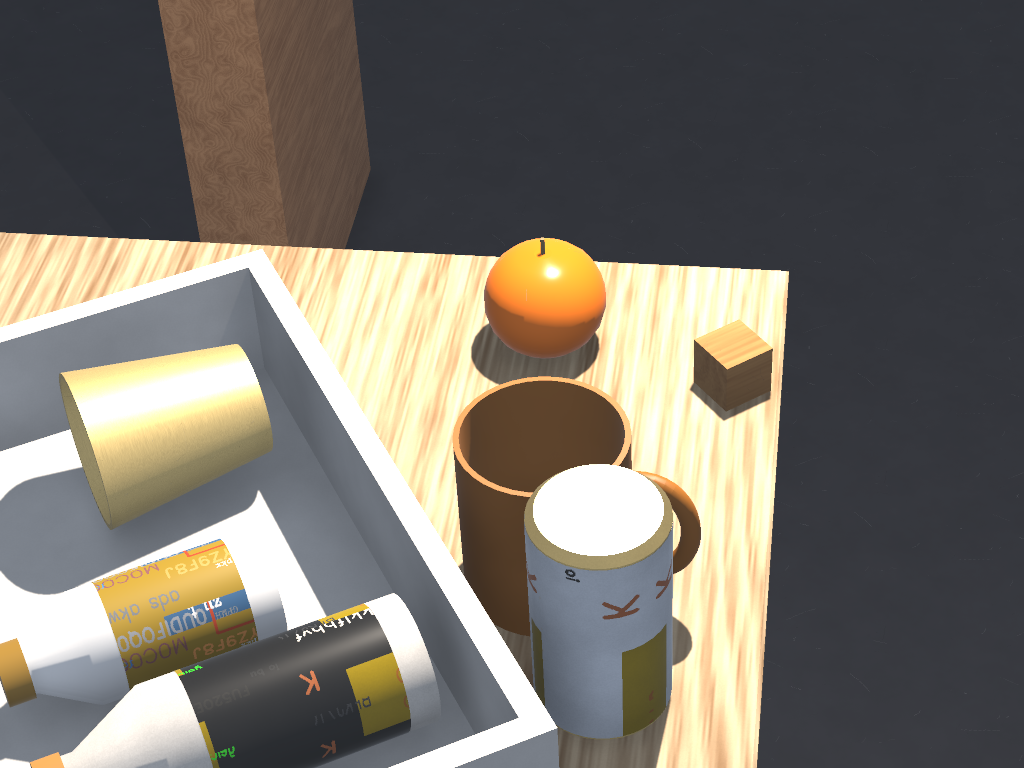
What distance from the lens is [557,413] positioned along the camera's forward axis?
3.471ft

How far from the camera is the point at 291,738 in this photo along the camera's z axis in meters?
0.945

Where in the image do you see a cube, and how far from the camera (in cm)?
[732, 365], 114.7 cm

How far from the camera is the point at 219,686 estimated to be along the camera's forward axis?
0.943m

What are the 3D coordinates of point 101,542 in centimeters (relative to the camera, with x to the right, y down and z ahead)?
(-21.4, 8.3, 110.5)

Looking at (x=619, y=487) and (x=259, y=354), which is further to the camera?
(x=259, y=354)

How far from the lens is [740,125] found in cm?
289.8

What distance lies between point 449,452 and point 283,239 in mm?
1302

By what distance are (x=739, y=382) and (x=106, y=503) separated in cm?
34.6

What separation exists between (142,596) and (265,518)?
128 mm

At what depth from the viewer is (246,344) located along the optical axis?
1191 millimetres

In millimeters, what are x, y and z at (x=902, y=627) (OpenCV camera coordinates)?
(404, 252, 2194)

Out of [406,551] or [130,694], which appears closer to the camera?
[130,694]

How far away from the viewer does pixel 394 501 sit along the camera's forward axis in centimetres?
101.5

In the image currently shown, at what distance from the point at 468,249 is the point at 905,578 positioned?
2.508ft

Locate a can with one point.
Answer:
[600, 599]

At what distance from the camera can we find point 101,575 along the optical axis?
3.566 feet

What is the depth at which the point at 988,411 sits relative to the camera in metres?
2.438

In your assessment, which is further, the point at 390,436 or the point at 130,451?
the point at 390,436
